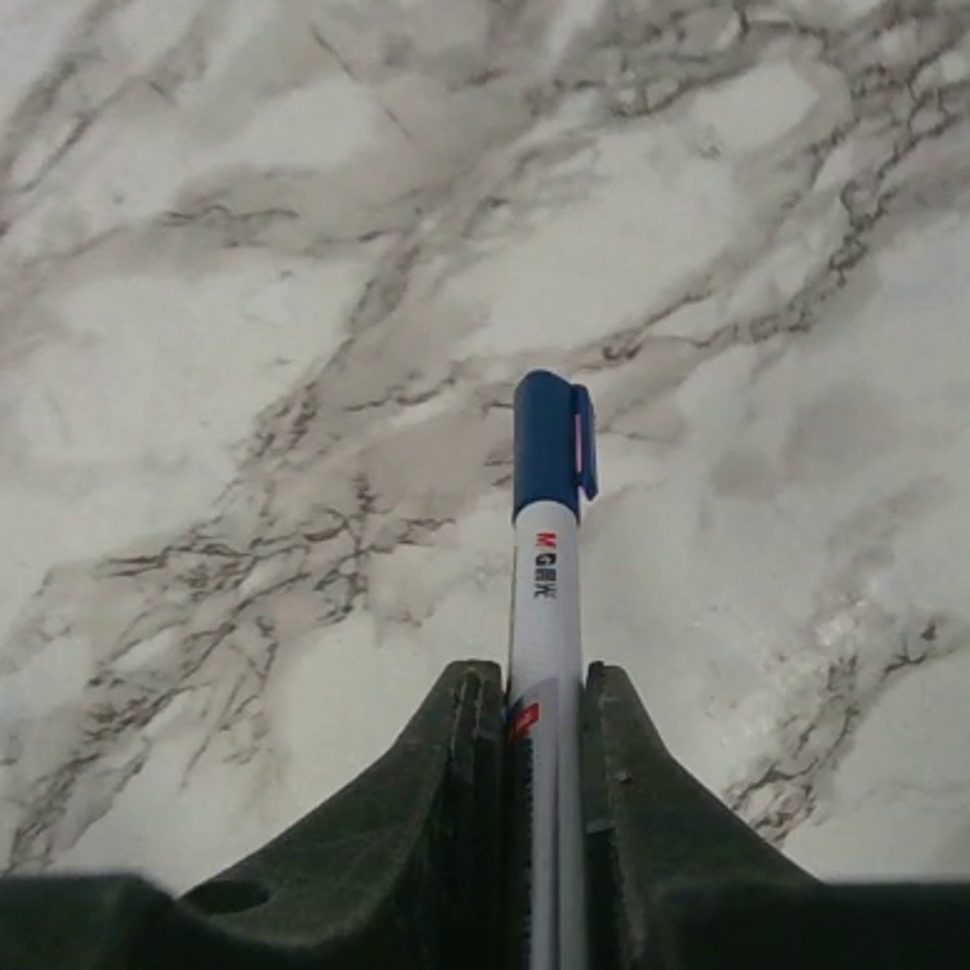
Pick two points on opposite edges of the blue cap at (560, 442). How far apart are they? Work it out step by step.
Physical size: about 1.4 cm
Edges: (514, 442), (594, 442)
Size in the image = 594 - 514 = 80 px
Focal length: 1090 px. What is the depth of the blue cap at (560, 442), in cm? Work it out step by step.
Depth = focal length * physical size / size in the image = 1090 * 1.4 / 80 = 19.1 cm
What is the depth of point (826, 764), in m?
0.237
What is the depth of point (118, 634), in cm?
28.0
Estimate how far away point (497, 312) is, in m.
0.280
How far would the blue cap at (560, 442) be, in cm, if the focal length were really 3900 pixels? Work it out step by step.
Depth = focal length * physical size / size in the image = 3900 * 1.4 / 80 = 68.2 cm
